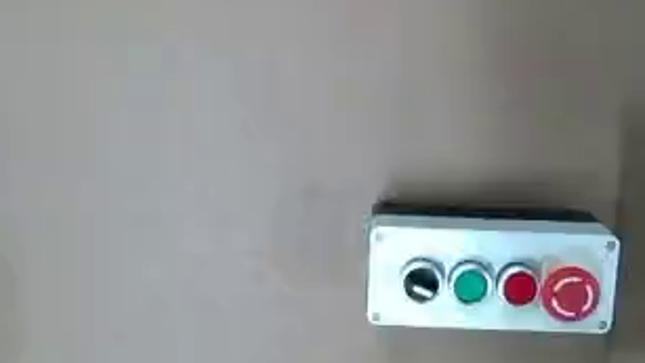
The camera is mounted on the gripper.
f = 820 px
- Give me a length estimate for the control box at pixel (528, 271). In inches, please.
= 6.6
- How wide should I open the fingers to get around the small red button at pixel (570, 292), in inches?
= 1.5
- What would you say the width of the control box at pixel (528, 271) is, in inches?
= 3.1
- What's the depth to the control box at pixel (528, 271), in inches?
= 21.7
